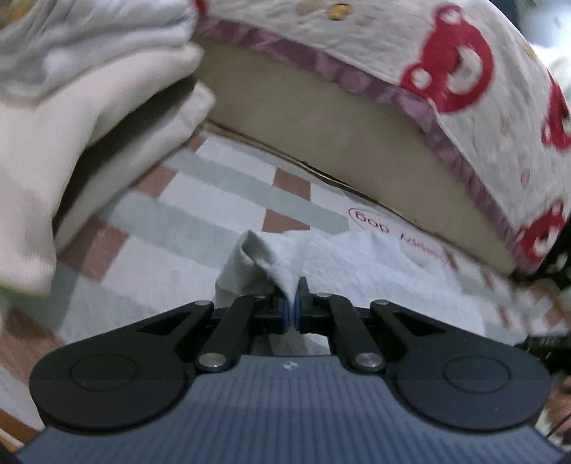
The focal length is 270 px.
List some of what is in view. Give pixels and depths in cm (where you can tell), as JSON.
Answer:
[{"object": "small white garment", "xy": [375, 264]}, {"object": "checked bedsheet", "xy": [214, 200], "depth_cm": 33.4}]

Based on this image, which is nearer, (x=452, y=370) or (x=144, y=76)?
(x=452, y=370)

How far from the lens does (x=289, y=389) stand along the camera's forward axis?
0.166 ft

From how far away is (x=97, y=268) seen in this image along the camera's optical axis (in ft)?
0.638

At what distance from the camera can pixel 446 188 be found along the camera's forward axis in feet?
1.720

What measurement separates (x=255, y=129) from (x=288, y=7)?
247 mm

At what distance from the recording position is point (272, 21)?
364 millimetres

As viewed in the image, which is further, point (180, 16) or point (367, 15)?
point (367, 15)

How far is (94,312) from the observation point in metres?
0.167

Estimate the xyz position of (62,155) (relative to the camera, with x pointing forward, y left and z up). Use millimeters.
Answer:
(114, 135, 40)

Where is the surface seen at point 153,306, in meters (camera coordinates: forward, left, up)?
(0.201, 0.115, -0.073)

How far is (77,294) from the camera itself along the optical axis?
0.167 m

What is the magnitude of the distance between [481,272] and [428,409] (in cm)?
76.8

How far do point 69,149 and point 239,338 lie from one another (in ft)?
0.494

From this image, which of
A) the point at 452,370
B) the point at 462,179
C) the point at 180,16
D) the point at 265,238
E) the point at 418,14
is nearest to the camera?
the point at 452,370

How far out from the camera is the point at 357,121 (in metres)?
0.469

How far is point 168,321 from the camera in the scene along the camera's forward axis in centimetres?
8.0

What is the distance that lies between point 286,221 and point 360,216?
0.177 meters
